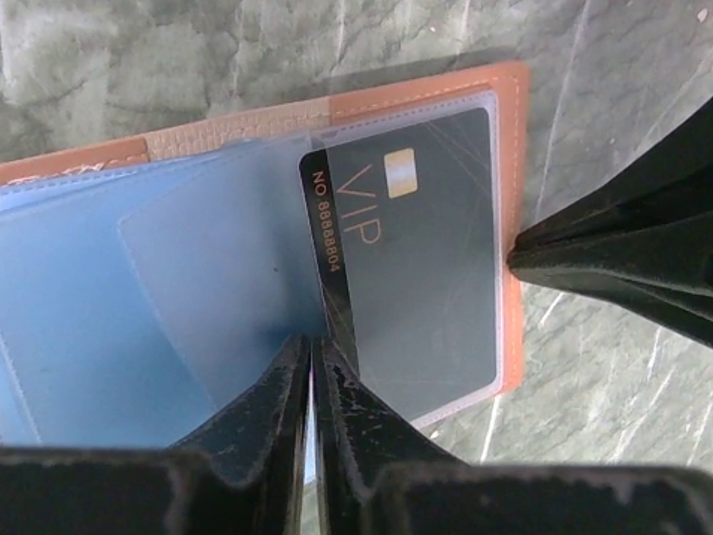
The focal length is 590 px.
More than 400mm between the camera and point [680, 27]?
No
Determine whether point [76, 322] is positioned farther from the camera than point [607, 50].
No
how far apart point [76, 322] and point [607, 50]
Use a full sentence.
A straight line from point [76, 322] to point [607, 50] would be 163mm long.
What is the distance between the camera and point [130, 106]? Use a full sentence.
The depth of point [130, 106] is 121mm.
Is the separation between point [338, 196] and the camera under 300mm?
Yes
